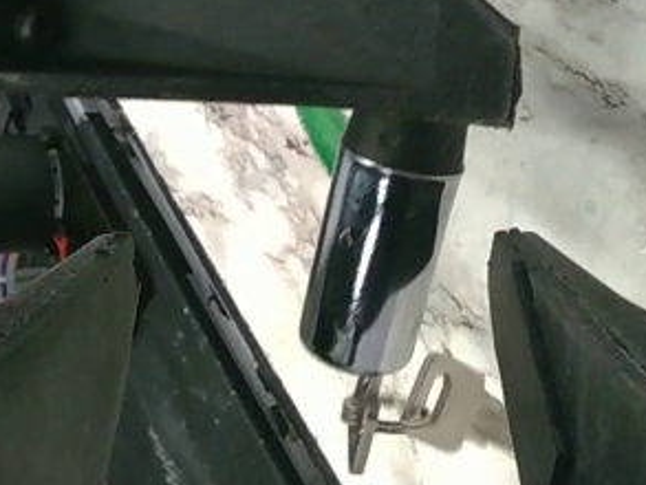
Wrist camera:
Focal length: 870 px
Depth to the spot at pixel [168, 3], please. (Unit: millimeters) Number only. 129
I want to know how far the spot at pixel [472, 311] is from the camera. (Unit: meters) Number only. 0.259
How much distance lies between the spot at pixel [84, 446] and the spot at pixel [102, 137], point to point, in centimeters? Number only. 33.0
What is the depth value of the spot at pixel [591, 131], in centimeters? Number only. 22.1
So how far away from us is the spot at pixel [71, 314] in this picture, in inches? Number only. 4.6
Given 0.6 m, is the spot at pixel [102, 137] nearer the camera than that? Yep.
